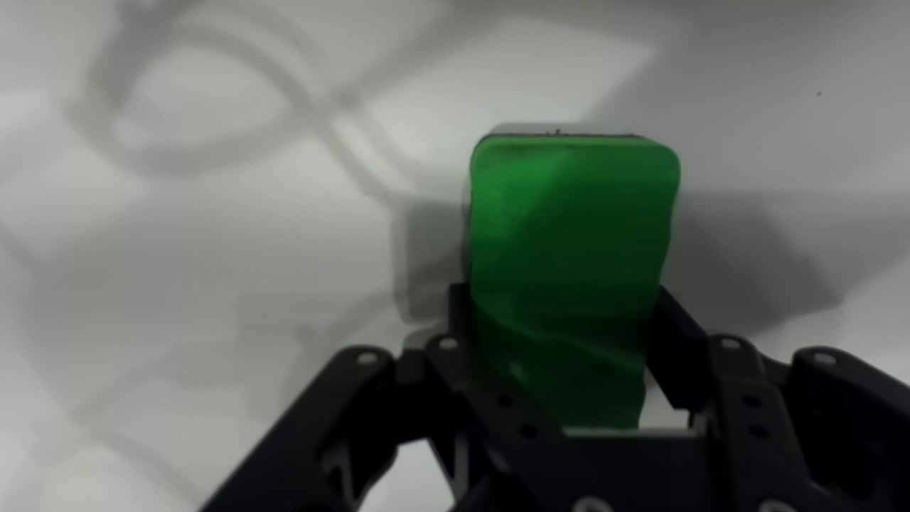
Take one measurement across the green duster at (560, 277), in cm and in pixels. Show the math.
Real size ≈ 5.4 cm
Edges: (465, 271), (659, 285)
Apparent size = √((659 - 465)² + (285 - 271)²) = 195 px
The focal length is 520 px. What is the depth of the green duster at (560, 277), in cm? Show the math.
Depth = focal length · real size / apparent size = 520 · 5.4 / 195 = 14.4 cm
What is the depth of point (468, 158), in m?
0.152
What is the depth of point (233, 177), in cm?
15.3
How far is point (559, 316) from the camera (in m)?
0.147
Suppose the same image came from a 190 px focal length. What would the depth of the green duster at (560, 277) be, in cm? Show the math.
Depth = focal length · real size / apparent size = 190 · 5.4 / 195 = 5.3 cm
